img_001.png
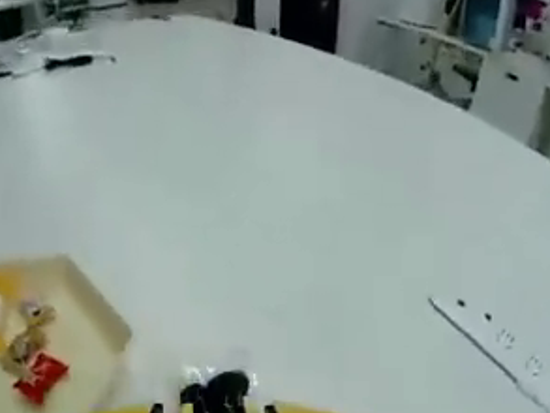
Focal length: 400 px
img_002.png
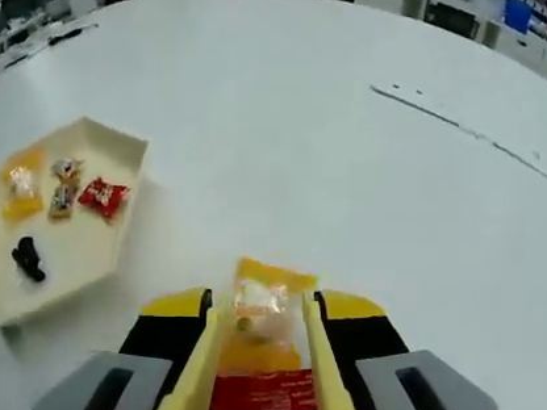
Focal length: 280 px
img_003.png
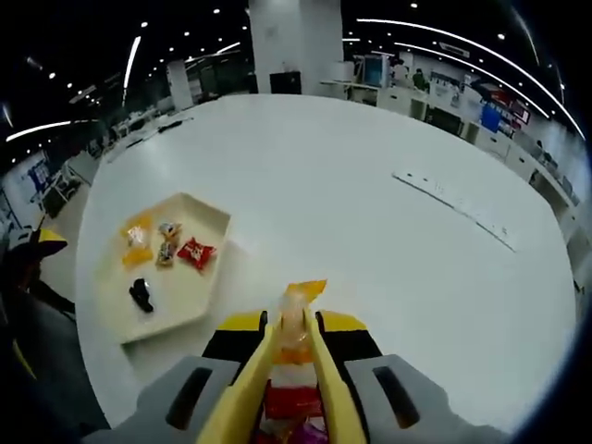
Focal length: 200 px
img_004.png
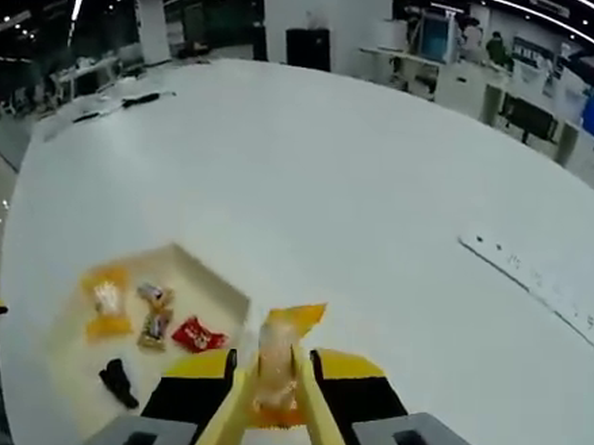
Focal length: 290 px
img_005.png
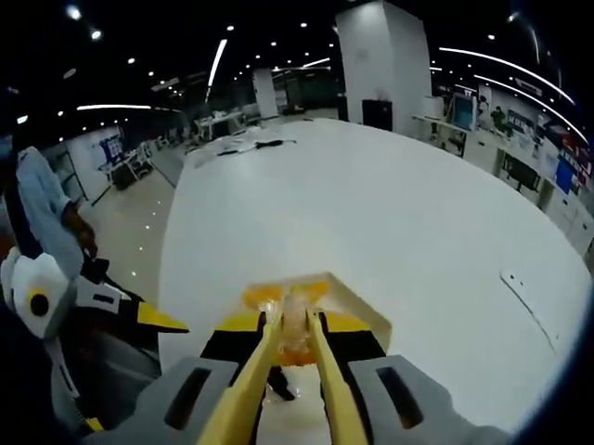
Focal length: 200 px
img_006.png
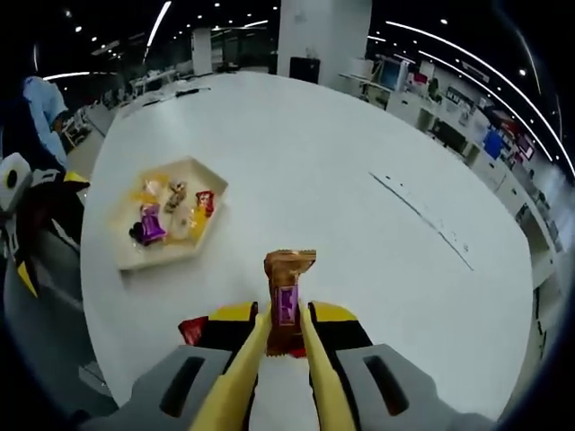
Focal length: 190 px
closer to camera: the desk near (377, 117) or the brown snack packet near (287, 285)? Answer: Should be the brown snack packet.
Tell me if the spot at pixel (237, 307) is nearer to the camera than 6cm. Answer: No
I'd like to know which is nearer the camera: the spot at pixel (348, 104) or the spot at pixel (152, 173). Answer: I'd say the spot at pixel (152, 173).
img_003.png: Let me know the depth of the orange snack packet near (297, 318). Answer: It's 11.8cm away.
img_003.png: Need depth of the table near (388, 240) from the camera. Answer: The table near (388, 240) sits about 21.6cm away.
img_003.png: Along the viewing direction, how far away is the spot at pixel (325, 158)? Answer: About 36.4cm from the camera.
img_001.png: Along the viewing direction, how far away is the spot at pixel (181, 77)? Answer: It's about 85.4cm away.
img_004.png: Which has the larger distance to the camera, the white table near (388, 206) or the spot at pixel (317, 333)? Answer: The white table near (388, 206).
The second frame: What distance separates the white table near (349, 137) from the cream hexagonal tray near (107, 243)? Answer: Approximately 23.6cm.
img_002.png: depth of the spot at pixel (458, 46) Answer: Maybe 50.5cm.
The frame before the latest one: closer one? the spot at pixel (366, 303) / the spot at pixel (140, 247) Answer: The spot at pixel (366, 303) is closer to the camera.
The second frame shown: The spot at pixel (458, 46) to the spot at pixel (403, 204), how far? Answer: Roughly 61.2cm in a straight line.
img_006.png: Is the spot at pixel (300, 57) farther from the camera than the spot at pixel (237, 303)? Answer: Yes
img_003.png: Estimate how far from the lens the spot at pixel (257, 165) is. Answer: 36.0cm or so.
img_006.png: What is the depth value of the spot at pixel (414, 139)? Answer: Depth: 54.7cm.
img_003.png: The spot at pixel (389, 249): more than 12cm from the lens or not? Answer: Yes
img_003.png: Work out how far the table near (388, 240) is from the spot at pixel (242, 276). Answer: Around 17.3cm.
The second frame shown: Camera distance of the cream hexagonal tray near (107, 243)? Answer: About 18.2cm from the camera.
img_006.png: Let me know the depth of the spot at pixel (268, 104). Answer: Around 59.9cm.
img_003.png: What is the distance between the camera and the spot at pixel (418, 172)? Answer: Estimated at 32.3cm.
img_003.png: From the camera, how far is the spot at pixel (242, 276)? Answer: The depth is 19.7cm.
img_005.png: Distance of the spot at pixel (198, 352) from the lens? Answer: It's 21.3cm away.
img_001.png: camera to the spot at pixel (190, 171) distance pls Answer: 52.2cm or so.
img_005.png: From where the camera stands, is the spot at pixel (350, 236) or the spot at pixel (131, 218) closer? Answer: It's the spot at pixel (350, 236).
